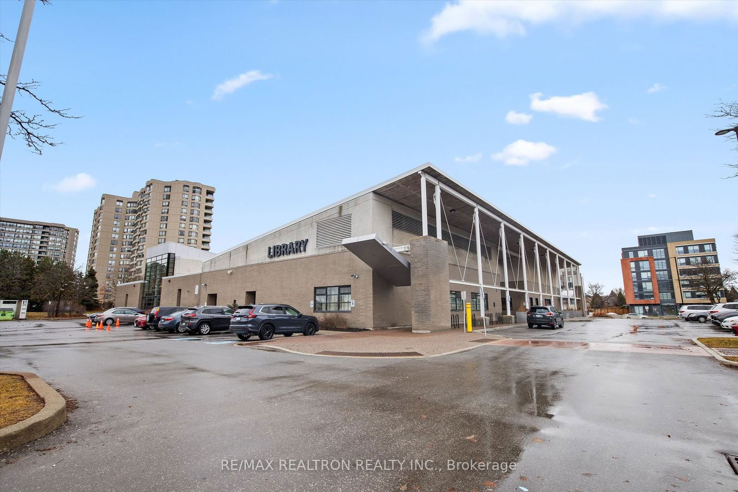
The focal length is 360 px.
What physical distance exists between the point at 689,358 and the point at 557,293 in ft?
179

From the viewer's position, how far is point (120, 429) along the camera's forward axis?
14.9ft

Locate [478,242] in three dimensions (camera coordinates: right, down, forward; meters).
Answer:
(8.72, -0.26, 28.91)

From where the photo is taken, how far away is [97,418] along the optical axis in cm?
501

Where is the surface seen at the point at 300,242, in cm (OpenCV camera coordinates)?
(-530, -25, 2828)

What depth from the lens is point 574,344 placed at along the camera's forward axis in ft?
46.1

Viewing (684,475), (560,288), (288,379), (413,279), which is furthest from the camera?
(560,288)

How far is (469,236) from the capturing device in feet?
124

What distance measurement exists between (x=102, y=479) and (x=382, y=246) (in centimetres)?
1670

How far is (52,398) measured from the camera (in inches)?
210

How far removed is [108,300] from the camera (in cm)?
7631

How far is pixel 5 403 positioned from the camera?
5043 mm

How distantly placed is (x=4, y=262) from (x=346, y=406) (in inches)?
2744

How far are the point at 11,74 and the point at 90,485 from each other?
18.3 feet

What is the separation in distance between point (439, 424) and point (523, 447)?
3.48 ft

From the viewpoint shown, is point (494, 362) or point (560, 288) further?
point (560, 288)

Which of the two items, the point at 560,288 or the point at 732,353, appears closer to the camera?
the point at 732,353

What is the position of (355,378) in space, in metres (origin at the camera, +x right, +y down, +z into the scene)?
(-0.29, 2.81, 7.72)

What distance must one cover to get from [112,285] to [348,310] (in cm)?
7520

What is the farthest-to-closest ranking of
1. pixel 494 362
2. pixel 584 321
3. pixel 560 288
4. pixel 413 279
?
pixel 560 288
pixel 584 321
pixel 413 279
pixel 494 362

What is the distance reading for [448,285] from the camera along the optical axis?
22.2 metres

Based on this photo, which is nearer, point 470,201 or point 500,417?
point 500,417

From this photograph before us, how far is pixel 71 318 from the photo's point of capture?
4472cm
